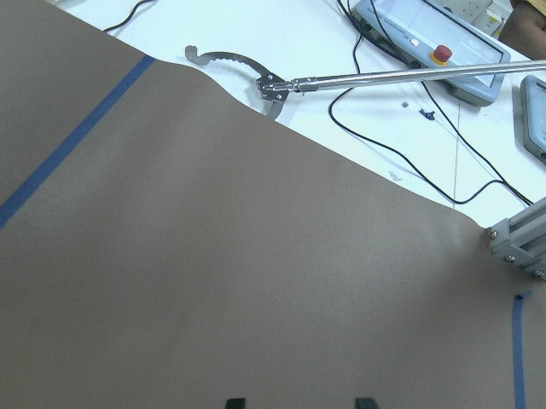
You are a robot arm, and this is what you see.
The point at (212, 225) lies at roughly 11.8 in from the camera.
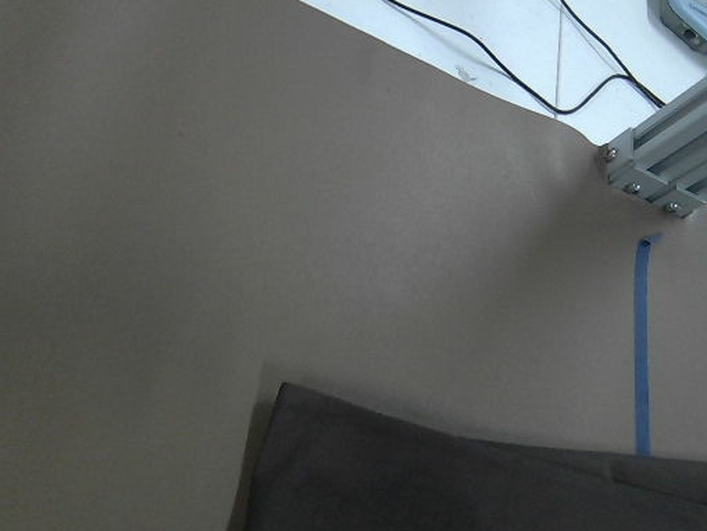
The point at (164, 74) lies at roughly 12.3 in from the camera.
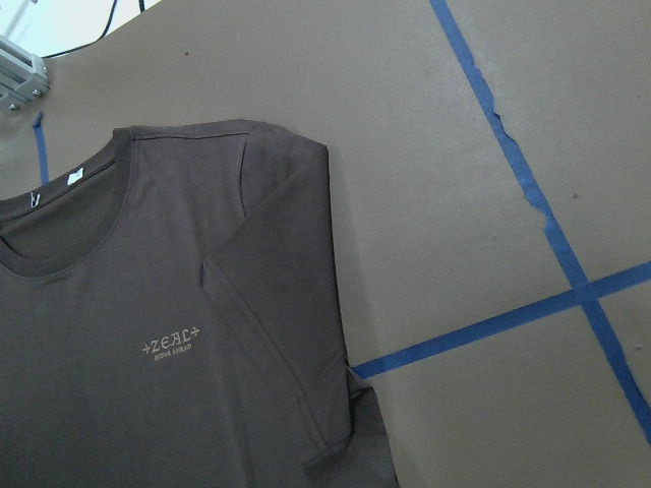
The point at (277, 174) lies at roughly 14.6 in from the camera.
